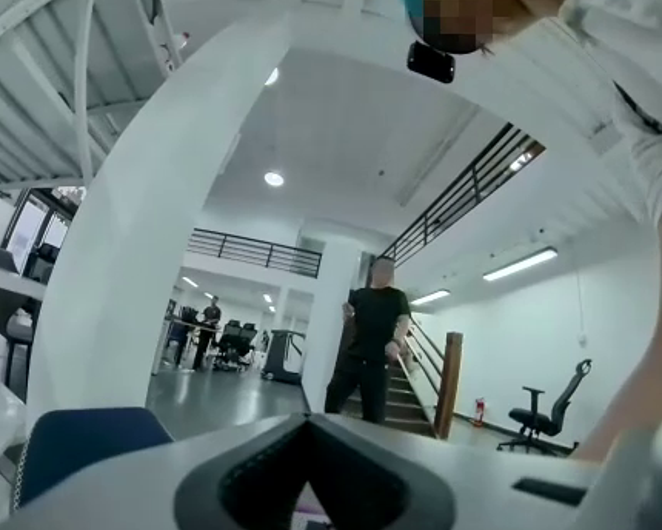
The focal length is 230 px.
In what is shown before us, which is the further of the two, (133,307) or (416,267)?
(416,267)

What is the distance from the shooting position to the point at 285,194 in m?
6.59

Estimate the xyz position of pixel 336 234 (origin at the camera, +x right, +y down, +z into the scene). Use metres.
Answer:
(0.156, -0.853, 6.589)

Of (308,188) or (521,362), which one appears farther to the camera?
(308,188)

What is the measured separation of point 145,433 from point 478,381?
4067 millimetres

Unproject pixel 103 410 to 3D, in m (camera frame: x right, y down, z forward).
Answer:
(-0.447, 0.274, 0.274)

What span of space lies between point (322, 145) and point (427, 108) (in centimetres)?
235.1

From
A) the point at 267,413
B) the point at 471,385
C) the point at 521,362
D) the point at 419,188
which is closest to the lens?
the point at 267,413

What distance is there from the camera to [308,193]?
6525 mm

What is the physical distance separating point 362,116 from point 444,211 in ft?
8.37

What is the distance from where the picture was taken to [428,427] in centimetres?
216.5

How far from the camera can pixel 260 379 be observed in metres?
3.72

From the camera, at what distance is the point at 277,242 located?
6380 millimetres

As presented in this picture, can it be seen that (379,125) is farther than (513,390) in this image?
Yes

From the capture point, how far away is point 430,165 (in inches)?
200.10

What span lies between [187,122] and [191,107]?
5.8cm

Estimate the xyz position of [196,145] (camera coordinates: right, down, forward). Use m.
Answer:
(-0.386, -0.366, 0.594)

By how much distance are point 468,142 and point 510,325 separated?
3.76m

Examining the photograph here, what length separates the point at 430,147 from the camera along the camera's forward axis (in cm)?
483.4

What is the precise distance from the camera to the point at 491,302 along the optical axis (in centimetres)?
327.5

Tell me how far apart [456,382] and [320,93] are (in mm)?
5204

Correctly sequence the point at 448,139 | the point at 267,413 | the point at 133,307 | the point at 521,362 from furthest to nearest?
the point at 448,139 > the point at 521,362 > the point at 267,413 > the point at 133,307

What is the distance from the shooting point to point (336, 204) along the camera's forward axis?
6.52 metres
